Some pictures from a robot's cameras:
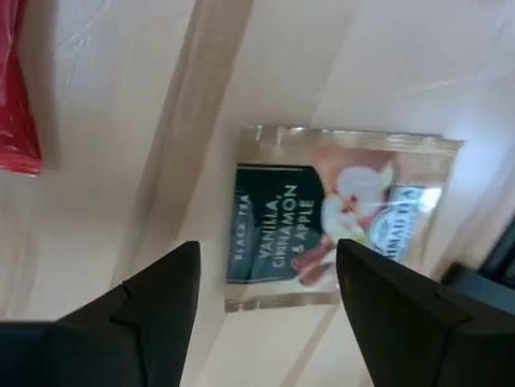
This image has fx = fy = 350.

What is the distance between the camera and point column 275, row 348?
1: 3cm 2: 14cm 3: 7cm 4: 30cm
2
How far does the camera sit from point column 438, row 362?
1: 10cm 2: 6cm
2
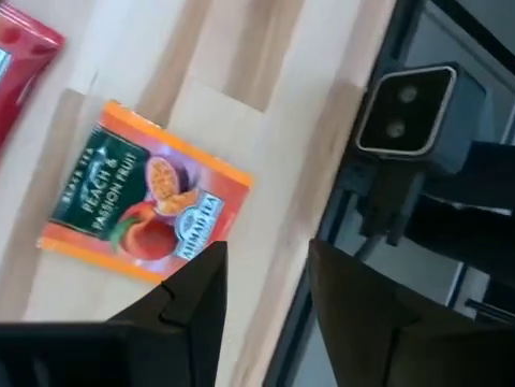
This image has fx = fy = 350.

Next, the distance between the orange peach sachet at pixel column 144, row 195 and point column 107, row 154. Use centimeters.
2cm
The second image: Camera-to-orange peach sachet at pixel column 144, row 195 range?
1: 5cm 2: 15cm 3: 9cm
2
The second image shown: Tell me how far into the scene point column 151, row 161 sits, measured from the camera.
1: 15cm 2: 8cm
1
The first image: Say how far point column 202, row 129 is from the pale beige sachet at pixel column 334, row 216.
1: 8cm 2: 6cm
2
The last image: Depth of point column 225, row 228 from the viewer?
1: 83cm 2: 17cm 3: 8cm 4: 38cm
2
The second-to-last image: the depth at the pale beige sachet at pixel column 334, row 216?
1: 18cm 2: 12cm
2
